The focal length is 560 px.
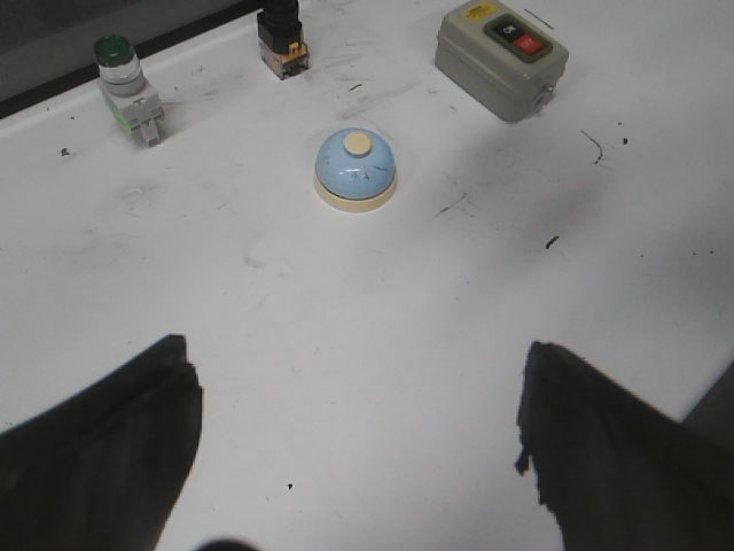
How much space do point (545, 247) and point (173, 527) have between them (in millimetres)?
301

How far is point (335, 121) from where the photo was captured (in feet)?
1.535

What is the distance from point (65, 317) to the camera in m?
0.362

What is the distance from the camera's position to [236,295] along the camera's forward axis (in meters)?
0.379

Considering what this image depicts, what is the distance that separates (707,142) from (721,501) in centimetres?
50.4

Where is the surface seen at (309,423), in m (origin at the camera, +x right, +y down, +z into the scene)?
(-0.035, 0.103, 0.337)

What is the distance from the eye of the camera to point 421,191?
1.432 ft

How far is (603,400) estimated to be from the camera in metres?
0.086

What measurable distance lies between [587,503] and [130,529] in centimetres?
6.9

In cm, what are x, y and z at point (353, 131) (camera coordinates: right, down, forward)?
(-1.0, -8.7, 41.3)

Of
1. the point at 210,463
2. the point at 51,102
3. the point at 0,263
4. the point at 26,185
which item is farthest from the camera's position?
the point at 51,102

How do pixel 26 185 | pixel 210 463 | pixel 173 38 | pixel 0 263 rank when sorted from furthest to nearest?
pixel 173 38
pixel 26 185
pixel 0 263
pixel 210 463

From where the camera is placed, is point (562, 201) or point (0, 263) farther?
point (562, 201)

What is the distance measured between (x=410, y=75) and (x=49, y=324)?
1.130 feet

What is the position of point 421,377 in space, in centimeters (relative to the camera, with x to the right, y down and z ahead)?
(3.4, 8.0, 35.7)

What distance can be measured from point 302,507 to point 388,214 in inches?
8.21

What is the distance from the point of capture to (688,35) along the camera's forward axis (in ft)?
1.842

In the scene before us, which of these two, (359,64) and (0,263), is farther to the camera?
(359,64)

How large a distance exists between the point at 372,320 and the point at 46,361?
20.2 cm

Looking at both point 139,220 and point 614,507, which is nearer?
point 614,507

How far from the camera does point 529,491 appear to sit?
12.77 inches

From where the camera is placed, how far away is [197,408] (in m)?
0.106

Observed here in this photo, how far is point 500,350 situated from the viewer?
0.370m
